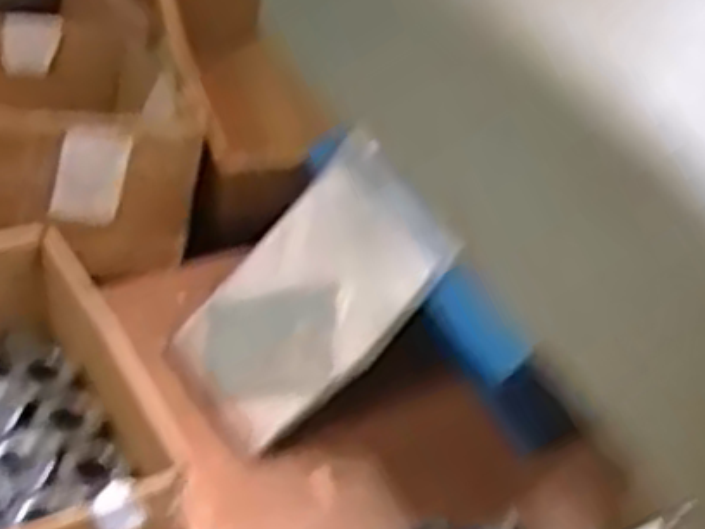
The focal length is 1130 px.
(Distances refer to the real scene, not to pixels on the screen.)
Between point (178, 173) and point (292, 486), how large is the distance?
0.367 metres

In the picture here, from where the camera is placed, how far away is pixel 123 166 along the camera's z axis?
1.160m

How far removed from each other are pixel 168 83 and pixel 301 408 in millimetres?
446

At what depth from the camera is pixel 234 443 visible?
1.055 metres

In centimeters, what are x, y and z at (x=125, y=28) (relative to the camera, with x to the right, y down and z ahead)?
(-29.1, -30.2, 144.2)

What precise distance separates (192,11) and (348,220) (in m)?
0.460

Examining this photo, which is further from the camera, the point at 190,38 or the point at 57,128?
the point at 190,38

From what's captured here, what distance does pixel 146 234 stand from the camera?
1.217 m

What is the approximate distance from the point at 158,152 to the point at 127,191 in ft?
0.174

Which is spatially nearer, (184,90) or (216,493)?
(216,493)

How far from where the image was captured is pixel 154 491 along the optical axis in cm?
79.8

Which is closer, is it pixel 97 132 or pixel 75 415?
pixel 75 415

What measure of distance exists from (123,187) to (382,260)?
1.007 feet

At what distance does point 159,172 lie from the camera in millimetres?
1190

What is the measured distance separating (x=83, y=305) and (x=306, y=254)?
225mm

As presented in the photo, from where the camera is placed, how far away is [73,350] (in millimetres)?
979

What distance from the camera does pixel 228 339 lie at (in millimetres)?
1105

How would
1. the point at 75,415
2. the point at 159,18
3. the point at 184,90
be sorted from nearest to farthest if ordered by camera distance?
the point at 75,415 → the point at 184,90 → the point at 159,18

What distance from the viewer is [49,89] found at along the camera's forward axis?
1.432 metres

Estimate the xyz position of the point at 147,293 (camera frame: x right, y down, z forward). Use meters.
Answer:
(-0.225, 0.031, 1.228)

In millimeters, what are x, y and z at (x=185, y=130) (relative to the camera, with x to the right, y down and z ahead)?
(-176, -141, 1184)

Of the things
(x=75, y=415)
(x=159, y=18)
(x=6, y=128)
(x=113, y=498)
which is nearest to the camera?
(x=113, y=498)

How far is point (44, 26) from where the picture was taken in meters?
1.387
